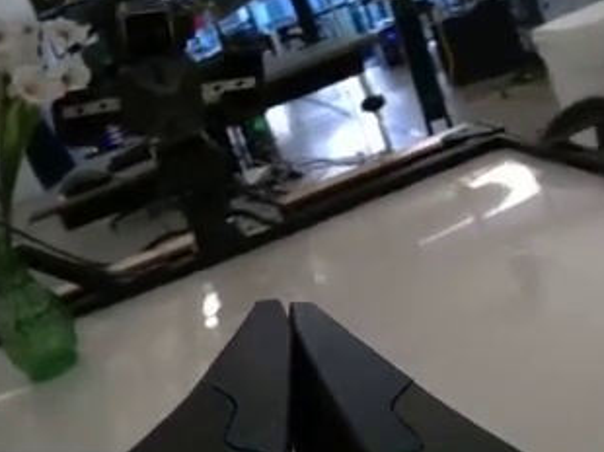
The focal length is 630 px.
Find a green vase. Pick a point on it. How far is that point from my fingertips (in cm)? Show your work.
Where the fingertips would meet: pixel (291, 327), depth: about 10.9 cm
Green vase: pixel (36, 330), depth: about 62.5 cm
Forward = object depth - fingertip depth = 62.5 - 10.9 = 51.6 cm
Right of the fingertips: about -20.2 cm
Down from the fingertips: about 9.1 cm
Distance = sqrt(forward^2 + right^2 + down^2) = sqrt(51.6^2 + (-20.2)^2 + 9.1^2) = 56.2 cm
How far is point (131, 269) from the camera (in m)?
0.825
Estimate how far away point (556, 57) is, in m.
2.943
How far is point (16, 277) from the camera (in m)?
0.613
